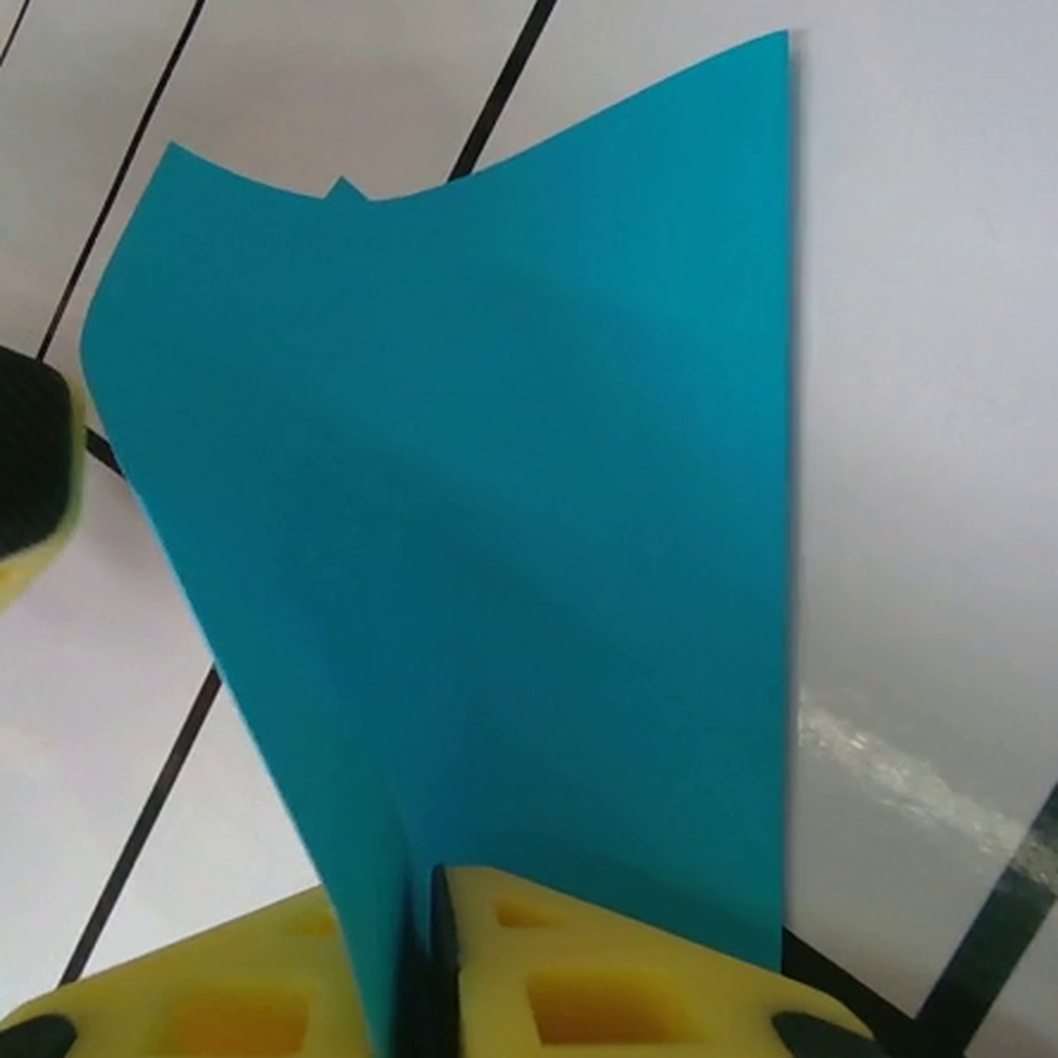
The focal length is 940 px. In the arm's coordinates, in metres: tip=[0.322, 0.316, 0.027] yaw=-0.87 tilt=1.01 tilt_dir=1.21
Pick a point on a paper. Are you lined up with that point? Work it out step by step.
Paper: at (520, 539)
Going straight down, the gripper lands at: (503, 920)
Offset right in the image ≈ 0.007 m
Offset up in the image ≈ 0.042 m
Image right, in the arm's axes = (cos(yaw), sin(yaw)) = (cos(-0.87), sin(-0.87)) = (0.645, -0.764)
Image up, in the arm's axes = (-sin(yaw), cos(yaw)) = (0.764, 0.645)
Move = offset right * image right + offset up * image up = 0.007 * (0.645, -0.764) + 0.042 * (0.764, 0.645) = (0.037, 0.022) m
Goal = tip + move = (0.322, 0.316) + (0.037, 0.022) = (0.359, 0.338) m
Distance to move = sqrt(0.037^2 + 0.022^2) = 0.043 m
Lined up (within 0.02 m)? 0.043 >= 0.02, so no
